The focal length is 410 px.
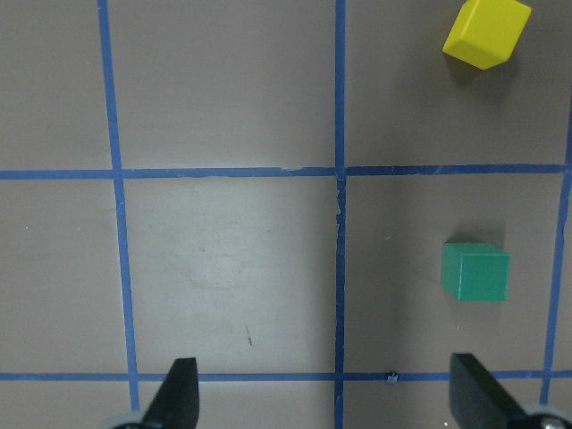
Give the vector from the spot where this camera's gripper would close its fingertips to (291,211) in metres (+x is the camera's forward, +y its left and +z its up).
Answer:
(0.289, 0.009, 0.063)

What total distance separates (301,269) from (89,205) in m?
0.242

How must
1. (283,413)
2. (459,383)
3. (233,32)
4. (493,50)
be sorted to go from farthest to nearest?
(283,413), (233,32), (493,50), (459,383)

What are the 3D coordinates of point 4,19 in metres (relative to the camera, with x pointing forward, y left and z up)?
(0.419, 0.290, 0.201)

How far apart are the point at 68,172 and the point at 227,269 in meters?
0.200

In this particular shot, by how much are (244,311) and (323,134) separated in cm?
21.5

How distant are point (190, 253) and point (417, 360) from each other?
0.287 m

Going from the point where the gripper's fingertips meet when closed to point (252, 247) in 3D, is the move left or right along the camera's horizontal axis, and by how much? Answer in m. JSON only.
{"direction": "left", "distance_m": 0.052}

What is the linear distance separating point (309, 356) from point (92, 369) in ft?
0.835

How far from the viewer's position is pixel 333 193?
44.6 centimetres

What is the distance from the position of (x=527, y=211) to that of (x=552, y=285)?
0.299 ft

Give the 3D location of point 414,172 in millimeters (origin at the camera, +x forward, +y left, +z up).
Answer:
(441, -134, 46)

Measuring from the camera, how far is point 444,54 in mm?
421

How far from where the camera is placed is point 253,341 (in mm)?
476

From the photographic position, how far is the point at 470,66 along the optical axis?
422 mm

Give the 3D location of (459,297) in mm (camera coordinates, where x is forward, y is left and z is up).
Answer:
(411, -170, -80)

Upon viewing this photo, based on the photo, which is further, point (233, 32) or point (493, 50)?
point (233, 32)

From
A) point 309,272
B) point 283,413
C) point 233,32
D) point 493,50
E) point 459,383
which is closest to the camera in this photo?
point 459,383

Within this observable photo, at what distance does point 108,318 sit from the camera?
0.473 meters

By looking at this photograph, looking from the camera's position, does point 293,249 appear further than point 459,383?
Yes

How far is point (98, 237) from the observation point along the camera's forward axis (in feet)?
1.499

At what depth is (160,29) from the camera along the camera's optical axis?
0.419m

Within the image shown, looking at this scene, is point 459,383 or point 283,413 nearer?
point 459,383

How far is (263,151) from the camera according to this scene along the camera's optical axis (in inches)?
17.29

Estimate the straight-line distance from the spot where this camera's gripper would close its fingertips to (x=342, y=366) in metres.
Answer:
0.344

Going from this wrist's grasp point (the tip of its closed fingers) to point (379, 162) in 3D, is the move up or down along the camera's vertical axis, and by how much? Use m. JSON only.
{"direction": "up", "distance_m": 0.115}

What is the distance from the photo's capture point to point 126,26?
0.419 meters
